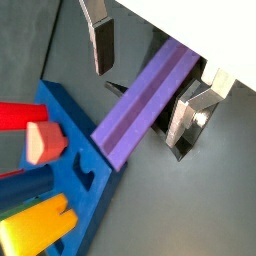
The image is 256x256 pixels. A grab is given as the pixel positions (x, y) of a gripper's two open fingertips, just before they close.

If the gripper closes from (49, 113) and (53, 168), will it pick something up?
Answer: Yes

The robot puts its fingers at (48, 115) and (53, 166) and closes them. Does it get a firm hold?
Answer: Yes

